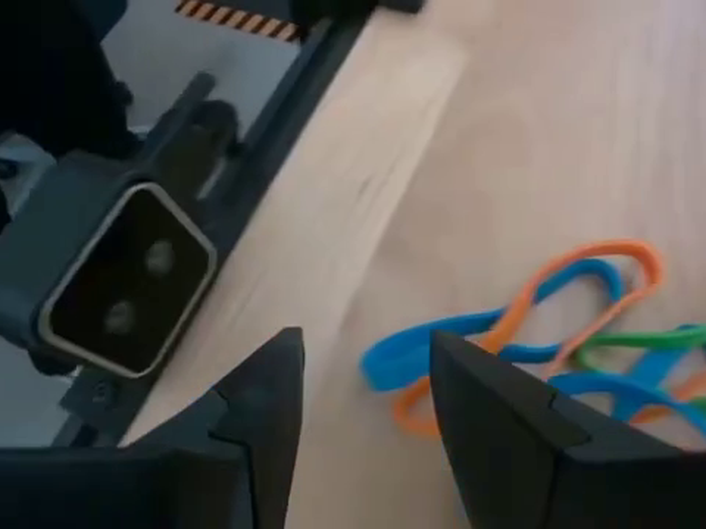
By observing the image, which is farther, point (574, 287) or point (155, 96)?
point (155, 96)

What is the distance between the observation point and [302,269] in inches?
5.87

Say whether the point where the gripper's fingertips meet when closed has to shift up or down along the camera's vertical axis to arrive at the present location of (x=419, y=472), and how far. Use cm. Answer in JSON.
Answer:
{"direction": "down", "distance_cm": 3.4}

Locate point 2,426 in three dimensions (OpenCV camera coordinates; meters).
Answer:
(-0.729, 0.338, 0.936)

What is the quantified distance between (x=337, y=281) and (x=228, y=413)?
0.083m

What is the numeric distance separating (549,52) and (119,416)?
0.616 ft

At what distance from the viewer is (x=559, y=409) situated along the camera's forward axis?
7.2 centimetres

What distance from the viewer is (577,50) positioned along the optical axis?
173mm

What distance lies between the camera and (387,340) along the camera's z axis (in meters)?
0.135

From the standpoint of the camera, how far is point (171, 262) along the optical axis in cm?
12.5

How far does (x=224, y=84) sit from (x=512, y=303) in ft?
4.392

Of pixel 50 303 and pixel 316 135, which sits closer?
pixel 50 303

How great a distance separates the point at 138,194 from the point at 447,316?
8.8cm

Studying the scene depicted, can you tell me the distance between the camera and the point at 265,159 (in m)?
0.168

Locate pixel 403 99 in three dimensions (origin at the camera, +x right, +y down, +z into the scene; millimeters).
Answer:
(18, -60, 173)

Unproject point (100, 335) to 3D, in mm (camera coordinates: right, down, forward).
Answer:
(-61, 17, 111)

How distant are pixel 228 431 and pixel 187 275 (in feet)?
0.263

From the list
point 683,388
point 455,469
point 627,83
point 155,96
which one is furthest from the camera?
point 155,96

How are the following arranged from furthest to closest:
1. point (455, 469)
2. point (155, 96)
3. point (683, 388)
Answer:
point (155, 96), point (683, 388), point (455, 469)

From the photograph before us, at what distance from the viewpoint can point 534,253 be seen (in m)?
0.143

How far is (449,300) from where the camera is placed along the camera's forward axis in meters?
0.139

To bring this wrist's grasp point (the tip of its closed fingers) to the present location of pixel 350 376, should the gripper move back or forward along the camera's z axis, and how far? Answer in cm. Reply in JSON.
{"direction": "forward", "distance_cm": 2.4}

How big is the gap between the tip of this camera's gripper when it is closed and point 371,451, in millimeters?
33

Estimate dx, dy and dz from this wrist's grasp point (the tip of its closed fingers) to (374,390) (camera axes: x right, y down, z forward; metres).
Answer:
(0.002, 0.015, 0.021)

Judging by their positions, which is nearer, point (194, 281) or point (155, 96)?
point (194, 281)

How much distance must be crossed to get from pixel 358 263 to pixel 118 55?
1586mm

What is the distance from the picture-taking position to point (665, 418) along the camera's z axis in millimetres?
115
